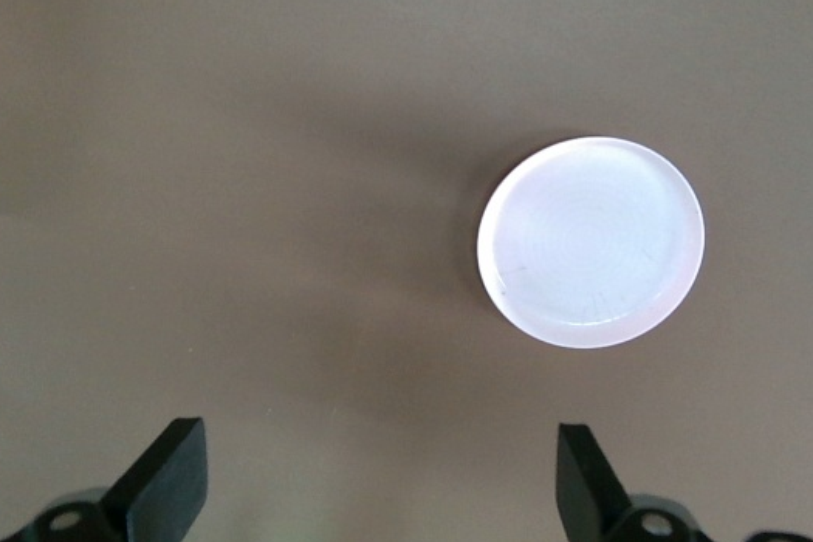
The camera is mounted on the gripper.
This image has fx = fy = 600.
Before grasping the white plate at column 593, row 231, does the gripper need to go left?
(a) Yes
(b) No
b
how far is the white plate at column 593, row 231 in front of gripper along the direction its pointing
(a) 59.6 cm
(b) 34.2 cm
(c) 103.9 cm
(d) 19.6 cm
b
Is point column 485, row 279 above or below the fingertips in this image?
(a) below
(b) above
b
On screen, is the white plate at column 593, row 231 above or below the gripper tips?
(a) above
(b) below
a
